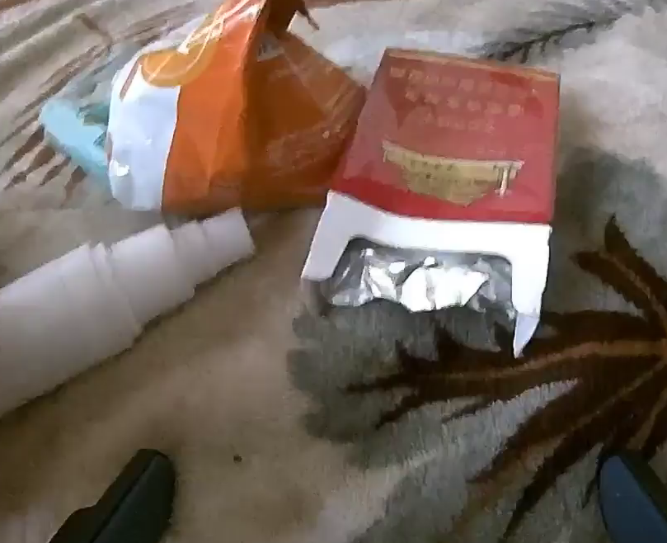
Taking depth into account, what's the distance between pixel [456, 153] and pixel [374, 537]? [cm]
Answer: around 8.3 cm
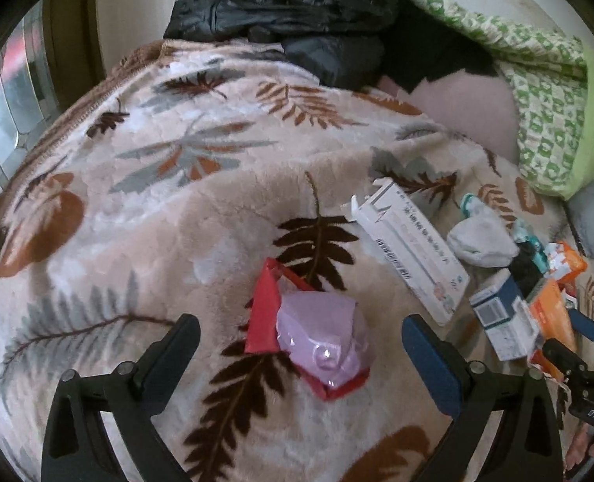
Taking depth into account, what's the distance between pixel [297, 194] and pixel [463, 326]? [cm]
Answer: around 17.3 cm
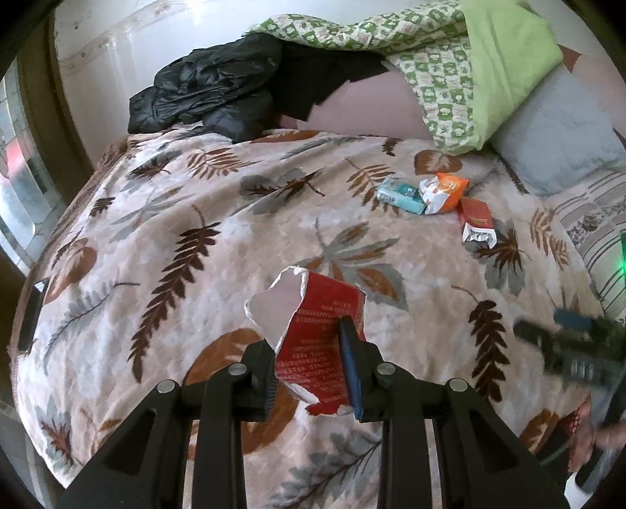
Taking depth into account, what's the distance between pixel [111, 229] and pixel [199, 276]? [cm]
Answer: around 24.8 cm
